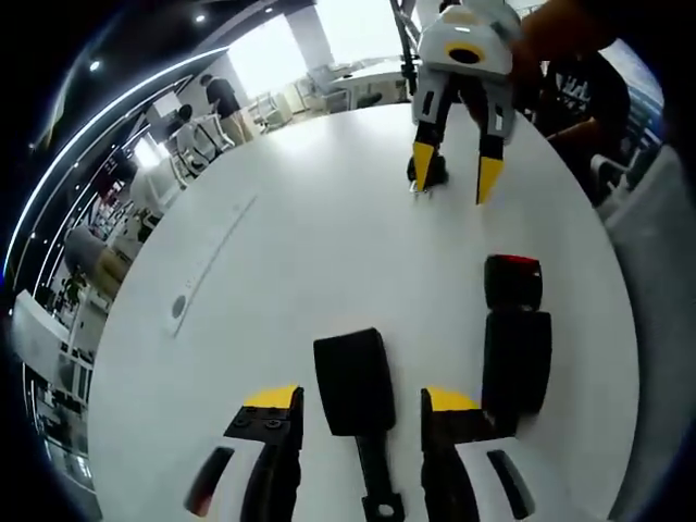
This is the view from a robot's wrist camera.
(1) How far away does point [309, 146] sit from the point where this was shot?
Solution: 48.5 cm
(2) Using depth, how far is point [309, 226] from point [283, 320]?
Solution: 13.4 cm
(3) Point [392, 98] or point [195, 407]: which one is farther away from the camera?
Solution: point [392, 98]
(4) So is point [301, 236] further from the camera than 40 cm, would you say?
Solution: no
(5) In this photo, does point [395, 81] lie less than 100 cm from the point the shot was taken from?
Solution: no
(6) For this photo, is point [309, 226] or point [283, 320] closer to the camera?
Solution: point [283, 320]
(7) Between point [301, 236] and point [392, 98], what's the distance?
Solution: 244.7 cm
